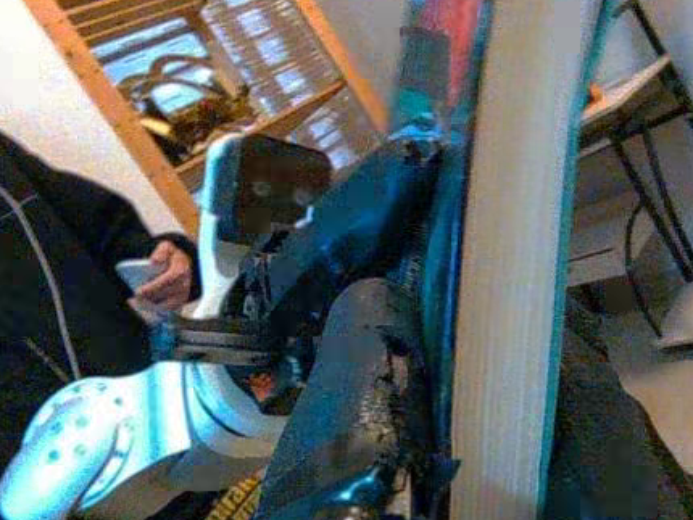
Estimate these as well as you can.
The spot at (x=484, y=412) — depth in cm?
Approximately 6.2 centimeters

Would you say the spot at (x=34, y=454) is behind the spot at (x=429, y=412), depth-wise, from the camera's view? Answer yes or no.
Yes

what is distance of the spot at (x=16, y=499) to the camera
Answer in cm.
Approximately 27.5 centimeters

From this vantage point, how far off is the spot at (x=112, y=240) in cm?
Approximately 93.0 centimeters

In this picture, how far from the camera is the spot at (x=234, y=197) in cm?
Approximately 24.4 centimeters

Range to the spot at (x=303, y=171) in cm?
Approximately 25.9 centimeters

How much distance lies between the spot at (x=234, y=197) and the spot at (x=303, y=171), point to point in cm?
Approximately 3.1 centimeters

